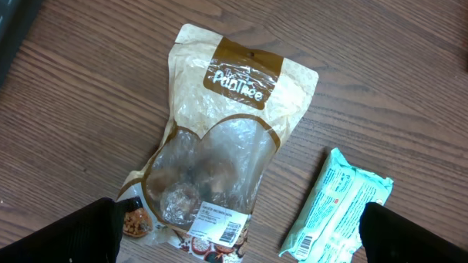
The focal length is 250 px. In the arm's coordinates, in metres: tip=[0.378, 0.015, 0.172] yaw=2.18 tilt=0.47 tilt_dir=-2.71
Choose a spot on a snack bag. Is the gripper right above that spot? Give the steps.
Snack bag: at (223, 139)
Where the gripper would land: (223, 160)
Offset right in the image: about -0.001 m
Offset up in the image: about 0.020 m
Image right, in the arm's axes = (cos(yaw), sin(yaw)) = (cos(2.18), sin(2.18)) = (-0.572, 0.820)
Image up, in the arm's axes = (-sin(yaw), cos(yaw)) = (-0.820, -0.572)
Move = offset right * image right + offset up * image up = -0.001 * (-0.572, 0.820) + 0.020 * (-0.820, -0.572) = (-0.016, -0.012) m
New position = tip + move = (0.378, 0.015) + (-0.016, -0.012) = (0.362, 0.003) m
Distance to move = sqrt((-0.016)^2 + (-0.012)^2) = 0.02000 m
Lined up (within 0.02 m)? 0.02000 >= 0.02, so no
